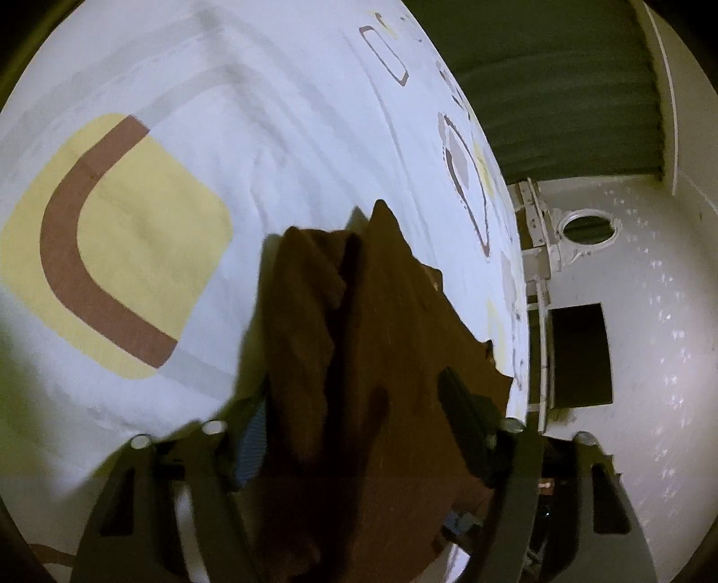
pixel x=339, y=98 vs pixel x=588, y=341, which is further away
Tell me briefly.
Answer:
Between pixel x=588, y=341 and pixel x=339, y=98, the one that lies farther from the camera is pixel x=588, y=341.
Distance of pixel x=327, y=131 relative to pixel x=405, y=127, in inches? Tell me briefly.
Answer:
The vector from pixel x=405, y=127 to pixel x=327, y=131 has a length of 5.1 inches.
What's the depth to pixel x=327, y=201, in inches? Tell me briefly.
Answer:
Measured from the camera, pixel x=327, y=201 is 4.8 inches away.
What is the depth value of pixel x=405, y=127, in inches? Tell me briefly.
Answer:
Pixel x=405, y=127 appears at a camera distance of 8.5 inches.
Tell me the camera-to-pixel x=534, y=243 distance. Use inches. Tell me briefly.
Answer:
The z-distance from the camera to pixel x=534, y=243 is 81.8 inches.
